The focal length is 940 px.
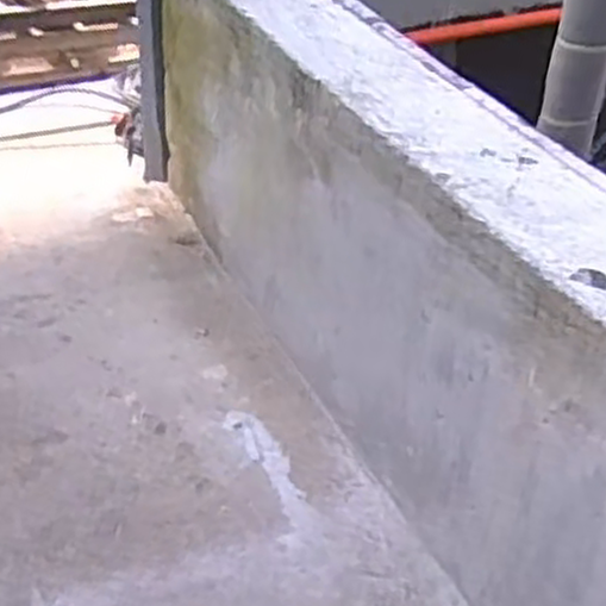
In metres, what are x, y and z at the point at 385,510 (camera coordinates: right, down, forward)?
(0.089, 0.226, 1.025)

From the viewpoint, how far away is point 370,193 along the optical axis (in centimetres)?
91.8

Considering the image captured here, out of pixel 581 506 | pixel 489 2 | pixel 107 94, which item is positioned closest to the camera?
pixel 581 506

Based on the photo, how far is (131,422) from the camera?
1.12m

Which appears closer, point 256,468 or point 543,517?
point 543,517

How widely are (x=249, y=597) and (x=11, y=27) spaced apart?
2136 mm

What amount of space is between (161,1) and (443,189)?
73.7 centimetres

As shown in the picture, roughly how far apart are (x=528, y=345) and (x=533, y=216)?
109 mm

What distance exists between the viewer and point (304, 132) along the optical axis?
3.384 ft

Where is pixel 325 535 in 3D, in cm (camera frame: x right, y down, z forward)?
(2.4, 24.7, 99.7)

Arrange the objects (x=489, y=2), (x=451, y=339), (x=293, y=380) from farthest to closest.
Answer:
(x=489, y=2) > (x=293, y=380) > (x=451, y=339)

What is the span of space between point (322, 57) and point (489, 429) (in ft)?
1.48

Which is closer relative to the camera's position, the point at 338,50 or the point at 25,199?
the point at 338,50

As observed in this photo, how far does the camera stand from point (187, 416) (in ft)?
3.72

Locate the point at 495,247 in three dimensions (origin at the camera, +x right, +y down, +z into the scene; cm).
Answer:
(15.4, -4.5, 75.8)

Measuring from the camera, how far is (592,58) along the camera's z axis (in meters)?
1.08

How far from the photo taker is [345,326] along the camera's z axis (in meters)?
1.05

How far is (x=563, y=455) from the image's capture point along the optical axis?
0.74 meters

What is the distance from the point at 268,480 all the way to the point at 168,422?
5.95 inches

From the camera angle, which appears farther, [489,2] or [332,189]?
[489,2]

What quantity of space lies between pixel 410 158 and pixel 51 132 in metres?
1.02

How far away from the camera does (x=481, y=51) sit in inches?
60.70

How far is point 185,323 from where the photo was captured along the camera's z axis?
127.1cm
